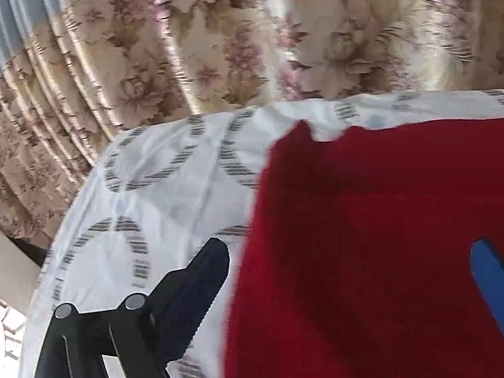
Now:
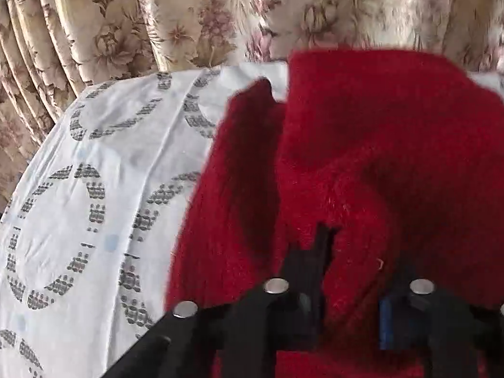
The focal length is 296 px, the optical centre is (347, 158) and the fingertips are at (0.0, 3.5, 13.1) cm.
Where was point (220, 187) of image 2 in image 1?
[271, 246]
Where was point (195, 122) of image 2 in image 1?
[234, 170]
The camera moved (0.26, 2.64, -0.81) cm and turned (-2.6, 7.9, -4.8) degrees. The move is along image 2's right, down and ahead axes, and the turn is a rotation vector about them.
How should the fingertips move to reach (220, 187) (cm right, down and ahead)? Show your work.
Same point in image 1: (271, 246)
Lens distortion: too large to triangulate
Depth by eye ≈ 15.5 cm
Right of the camera ≈ -7.1 cm
Down from the camera ≈ 1.6 cm
Offset = (right, down, depth) - fingertips = (-7.1, 1.6, 15.5) - (0.0, 3.5, 13.1) = (-7.1, -1.9, 2.4) cm
Between the fingers? no
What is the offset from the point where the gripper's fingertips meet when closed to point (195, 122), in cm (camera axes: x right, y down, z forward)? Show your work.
Same point in image 1: (234, 170)
Lens distortion: too large to triangulate
Depth by eye ≈ 27.8 cm
Right of the camera ≈ -15.8 cm
Down from the camera ≈ -3.8 cm
Offset = (right, down, depth) - fingertips = (-15.8, -3.8, 27.8) - (0.0, 3.5, 13.1) = (-15.8, -7.3, 14.7) cm
Between the fingers? no
